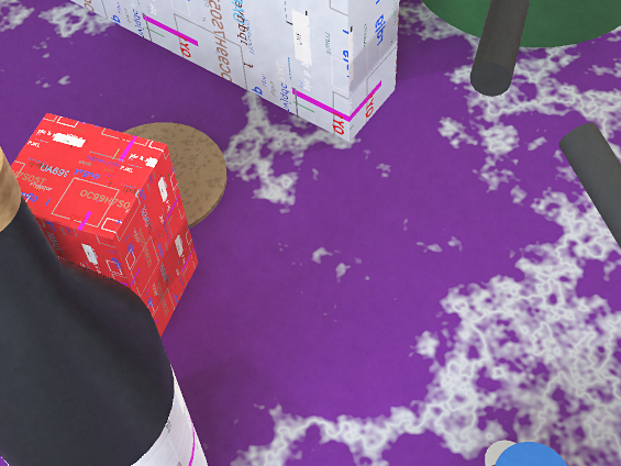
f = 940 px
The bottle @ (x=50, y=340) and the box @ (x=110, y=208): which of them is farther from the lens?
box
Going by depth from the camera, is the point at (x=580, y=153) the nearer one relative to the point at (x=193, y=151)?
yes
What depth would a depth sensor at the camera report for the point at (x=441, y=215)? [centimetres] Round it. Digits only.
61
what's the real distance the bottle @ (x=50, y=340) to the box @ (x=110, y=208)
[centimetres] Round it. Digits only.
17
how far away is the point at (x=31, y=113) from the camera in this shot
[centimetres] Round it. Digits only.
68
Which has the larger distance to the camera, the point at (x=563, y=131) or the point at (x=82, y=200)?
point at (x=563, y=131)
